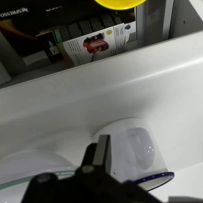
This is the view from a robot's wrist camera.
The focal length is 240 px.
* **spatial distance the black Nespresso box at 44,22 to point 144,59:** 209 mm.
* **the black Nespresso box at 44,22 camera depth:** 390 mm.
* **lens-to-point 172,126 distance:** 374 mm.
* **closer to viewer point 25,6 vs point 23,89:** Point 23,89.
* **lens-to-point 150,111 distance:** 303 mm.
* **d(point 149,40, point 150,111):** 193 mm.
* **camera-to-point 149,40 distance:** 447 mm.
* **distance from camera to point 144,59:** 247 mm.
